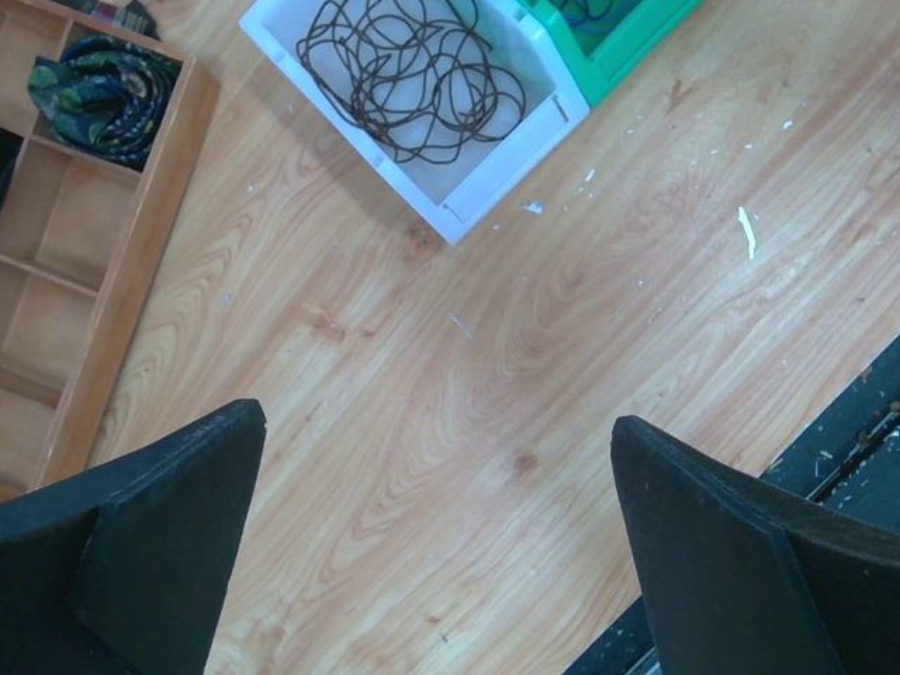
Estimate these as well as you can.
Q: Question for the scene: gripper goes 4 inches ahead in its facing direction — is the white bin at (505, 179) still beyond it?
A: Yes
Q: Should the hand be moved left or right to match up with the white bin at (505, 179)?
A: Right
